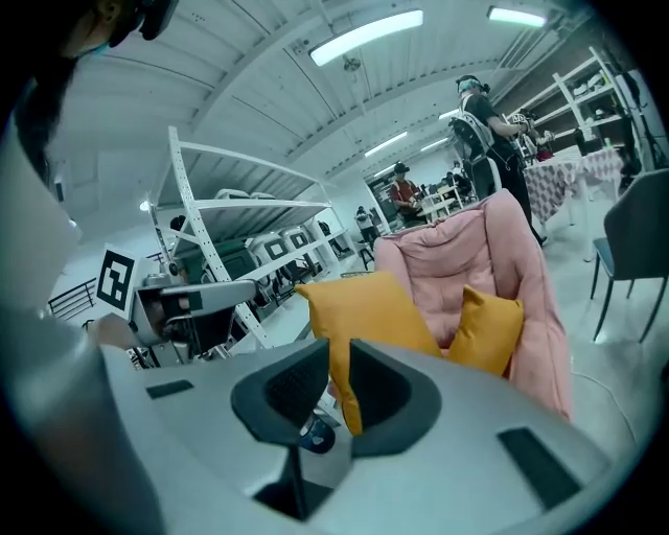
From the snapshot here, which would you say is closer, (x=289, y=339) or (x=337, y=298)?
(x=337, y=298)

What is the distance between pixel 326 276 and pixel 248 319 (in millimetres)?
1216

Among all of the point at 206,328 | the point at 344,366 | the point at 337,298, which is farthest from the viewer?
the point at 337,298

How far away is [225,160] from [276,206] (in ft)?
1.678

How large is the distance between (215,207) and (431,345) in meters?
1.063

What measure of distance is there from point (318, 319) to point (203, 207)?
0.722m

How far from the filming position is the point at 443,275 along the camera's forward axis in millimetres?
581

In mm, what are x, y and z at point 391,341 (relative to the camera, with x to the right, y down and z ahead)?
(140, 210, 392)

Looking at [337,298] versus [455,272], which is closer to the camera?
[337,298]

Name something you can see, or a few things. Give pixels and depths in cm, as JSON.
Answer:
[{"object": "cushion", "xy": [366, 308], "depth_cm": 43.3}]

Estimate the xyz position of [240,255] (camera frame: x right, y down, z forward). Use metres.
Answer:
(-0.584, -0.049, 0.840)

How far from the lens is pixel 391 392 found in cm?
6.8

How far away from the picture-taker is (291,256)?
40.16 inches

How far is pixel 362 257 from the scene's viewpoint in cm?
241.0

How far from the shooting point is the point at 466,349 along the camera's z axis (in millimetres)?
274

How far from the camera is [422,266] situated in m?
0.630

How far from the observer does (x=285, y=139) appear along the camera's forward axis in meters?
2.215

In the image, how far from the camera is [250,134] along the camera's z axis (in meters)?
1.698
